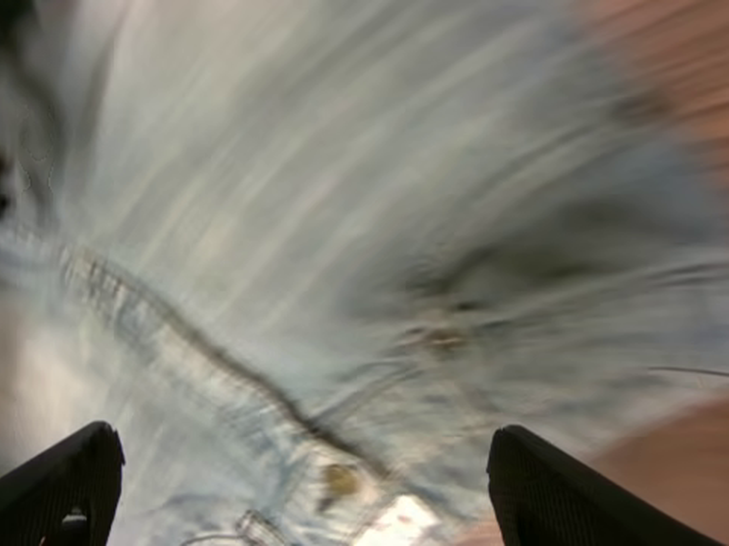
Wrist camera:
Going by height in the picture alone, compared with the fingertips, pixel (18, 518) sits lower.
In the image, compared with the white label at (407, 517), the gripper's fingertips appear higher.
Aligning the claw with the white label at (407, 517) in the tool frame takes 50 millimetres to the right and 138 millimetres down.
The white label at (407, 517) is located 175 millimetres from the end effector's fingertips.
